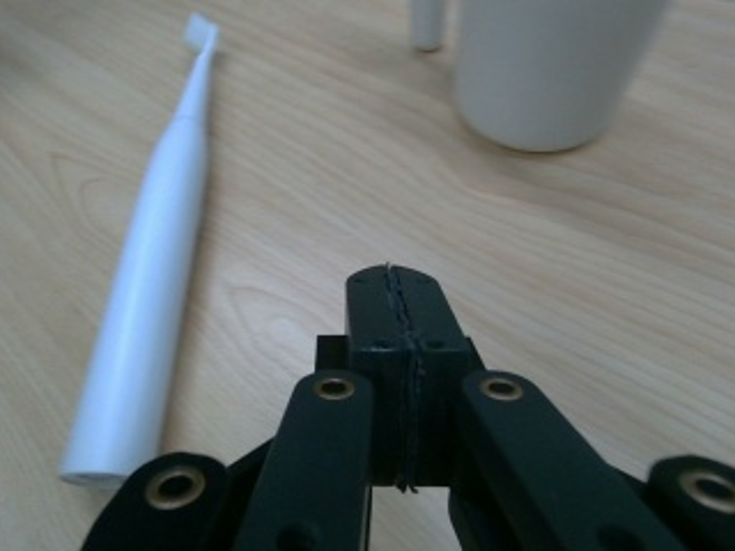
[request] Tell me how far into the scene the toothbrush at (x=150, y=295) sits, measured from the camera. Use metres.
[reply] 0.163
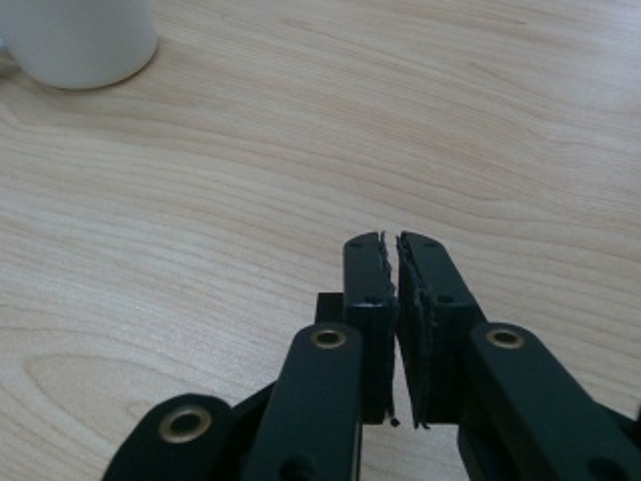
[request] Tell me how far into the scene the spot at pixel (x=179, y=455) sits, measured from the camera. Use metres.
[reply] 0.053
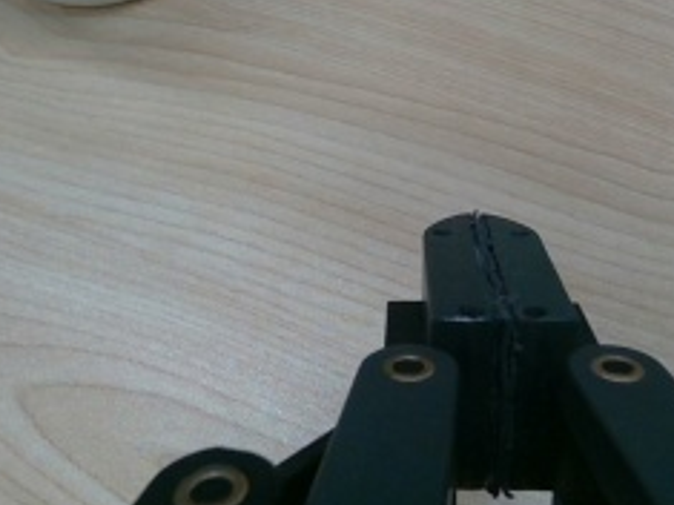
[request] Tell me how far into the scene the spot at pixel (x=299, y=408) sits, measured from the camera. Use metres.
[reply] 0.149
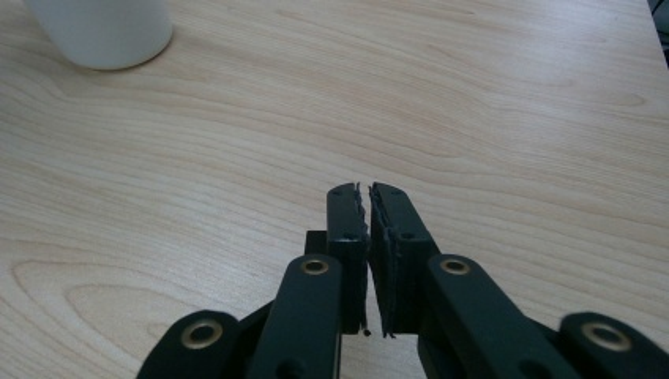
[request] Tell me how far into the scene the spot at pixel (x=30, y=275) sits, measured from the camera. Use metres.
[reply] 0.140
